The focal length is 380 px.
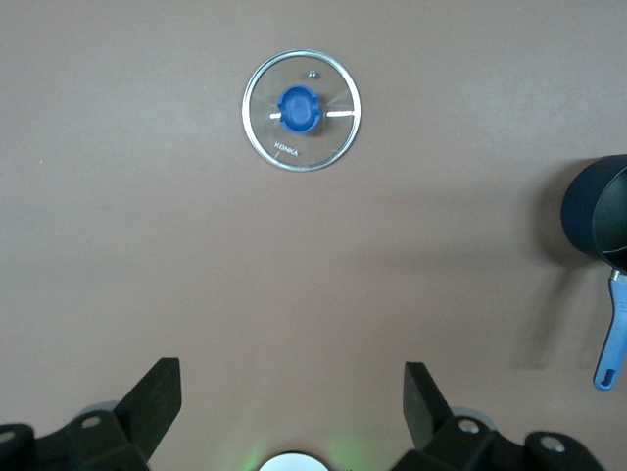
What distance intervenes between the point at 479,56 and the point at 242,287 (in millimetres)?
501

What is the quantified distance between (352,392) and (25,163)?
65.2 centimetres

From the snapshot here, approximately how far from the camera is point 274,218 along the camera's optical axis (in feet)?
1.97

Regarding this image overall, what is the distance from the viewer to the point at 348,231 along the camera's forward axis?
603 millimetres

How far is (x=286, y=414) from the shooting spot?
0.68 m

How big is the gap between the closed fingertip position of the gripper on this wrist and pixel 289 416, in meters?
0.58

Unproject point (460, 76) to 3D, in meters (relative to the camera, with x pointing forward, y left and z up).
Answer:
(0.547, -0.209, 0.237)

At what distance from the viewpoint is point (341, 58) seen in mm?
546

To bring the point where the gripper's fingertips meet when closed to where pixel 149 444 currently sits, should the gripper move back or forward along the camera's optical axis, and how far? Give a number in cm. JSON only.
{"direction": "back", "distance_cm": 4.3}

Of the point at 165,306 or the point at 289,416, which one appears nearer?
the point at 165,306

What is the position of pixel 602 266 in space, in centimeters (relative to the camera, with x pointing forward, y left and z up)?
(60.6, -46.0, -4.3)

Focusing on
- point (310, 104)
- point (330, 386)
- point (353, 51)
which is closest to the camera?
point (310, 104)

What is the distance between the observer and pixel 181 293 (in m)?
0.63

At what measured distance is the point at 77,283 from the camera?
634 millimetres

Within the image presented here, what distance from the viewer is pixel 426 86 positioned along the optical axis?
1.810 ft

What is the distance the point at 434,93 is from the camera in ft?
1.82

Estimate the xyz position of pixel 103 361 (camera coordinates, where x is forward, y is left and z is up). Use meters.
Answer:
(0.667, 0.377, -0.215)

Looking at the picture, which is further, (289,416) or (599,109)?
(289,416)

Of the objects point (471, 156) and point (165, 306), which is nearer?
point (471, 156)

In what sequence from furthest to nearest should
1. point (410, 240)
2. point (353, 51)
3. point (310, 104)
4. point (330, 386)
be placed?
point (330, 386) → point (410, 240) → point (353, 51) → point (310, 104)

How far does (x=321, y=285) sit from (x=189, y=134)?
0.31 metres

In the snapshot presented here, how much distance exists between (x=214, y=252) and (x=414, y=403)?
0.52m

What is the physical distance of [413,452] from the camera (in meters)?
0.09

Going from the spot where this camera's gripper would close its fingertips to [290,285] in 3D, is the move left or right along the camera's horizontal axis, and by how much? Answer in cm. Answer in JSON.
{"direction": "left", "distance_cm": 3.3}

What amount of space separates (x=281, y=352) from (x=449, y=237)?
0.34 m

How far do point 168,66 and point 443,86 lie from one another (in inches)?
15.91

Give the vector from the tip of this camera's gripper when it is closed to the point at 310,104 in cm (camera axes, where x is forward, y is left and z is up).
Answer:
(34.6, -0.2, 24.4)
